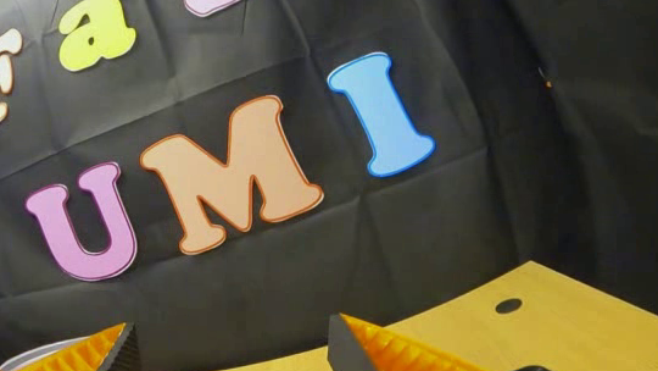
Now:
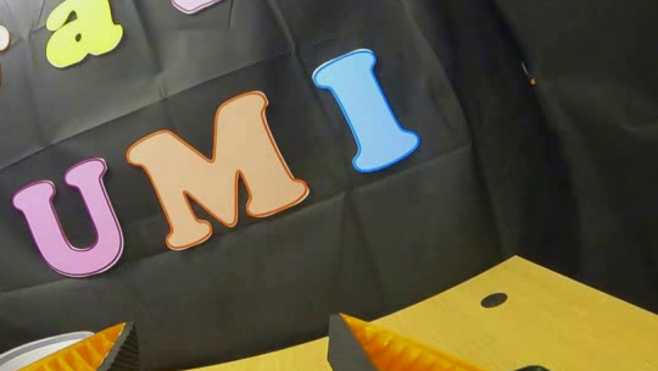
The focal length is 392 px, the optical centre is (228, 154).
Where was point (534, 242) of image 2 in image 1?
[550, 247]
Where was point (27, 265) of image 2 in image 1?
[40, 268]
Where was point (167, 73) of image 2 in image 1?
[181, 77]
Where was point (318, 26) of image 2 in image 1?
[332, 29]
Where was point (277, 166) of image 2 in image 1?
[291, 170]
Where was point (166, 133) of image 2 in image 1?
[180, 137]
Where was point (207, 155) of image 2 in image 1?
[221, 159]
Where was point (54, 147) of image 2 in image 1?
[67, 150]
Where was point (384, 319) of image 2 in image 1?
[397, 324]
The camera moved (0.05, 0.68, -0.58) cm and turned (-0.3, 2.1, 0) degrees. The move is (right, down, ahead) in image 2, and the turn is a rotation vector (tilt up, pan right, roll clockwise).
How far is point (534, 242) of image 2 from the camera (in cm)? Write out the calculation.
Match in image 1: (550, 247)
Lens distortion: too large to triangulate
Depth: about 84.3 cm
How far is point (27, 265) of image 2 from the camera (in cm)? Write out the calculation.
Match in image 1: (40, 268)
Lens distortion: too large to triangulate
Depth: about 96.6 cm
